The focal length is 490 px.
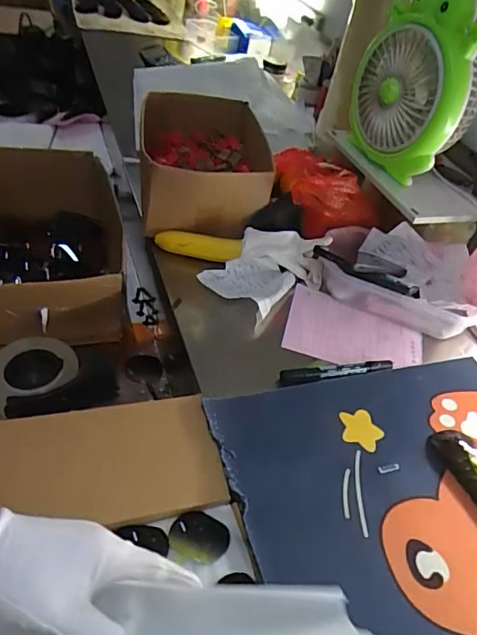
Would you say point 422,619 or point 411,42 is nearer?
point 422,619

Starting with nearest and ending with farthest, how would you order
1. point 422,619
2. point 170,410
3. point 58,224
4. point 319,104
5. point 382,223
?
1. point 422,619
2. point 170,410
3. point 382,223
4. point 58,224
5. point 319,104

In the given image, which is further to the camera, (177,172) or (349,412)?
(177,172)

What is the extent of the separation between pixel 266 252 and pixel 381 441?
33.4 centimetres

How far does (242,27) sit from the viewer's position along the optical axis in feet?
5.752

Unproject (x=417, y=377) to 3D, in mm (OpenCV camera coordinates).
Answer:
(252, 84, 690)

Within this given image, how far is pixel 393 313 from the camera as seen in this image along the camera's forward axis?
753 millimetres

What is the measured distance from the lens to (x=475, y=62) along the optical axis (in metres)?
0.674

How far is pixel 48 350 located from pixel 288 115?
881 millimetres

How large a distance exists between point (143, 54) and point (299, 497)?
1.321 meters

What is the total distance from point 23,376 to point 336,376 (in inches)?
17.24

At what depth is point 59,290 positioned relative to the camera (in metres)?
0.696

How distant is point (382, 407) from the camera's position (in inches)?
24.97

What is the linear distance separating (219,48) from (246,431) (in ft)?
5.093

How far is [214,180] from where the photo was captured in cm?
74.9

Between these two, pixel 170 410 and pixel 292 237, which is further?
pixel 292 237

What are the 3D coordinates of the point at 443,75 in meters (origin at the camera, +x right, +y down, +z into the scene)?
(0.293, -0.346, 0.698)

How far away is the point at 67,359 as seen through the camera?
28.71 inches

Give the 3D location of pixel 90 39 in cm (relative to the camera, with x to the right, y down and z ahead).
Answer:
(-47.4, -89.1, 156.6)

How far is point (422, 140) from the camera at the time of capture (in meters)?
0.748

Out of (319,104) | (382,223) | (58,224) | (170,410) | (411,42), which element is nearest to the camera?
(170,410)

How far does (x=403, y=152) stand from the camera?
2.544 ft

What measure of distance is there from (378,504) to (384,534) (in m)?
0.033
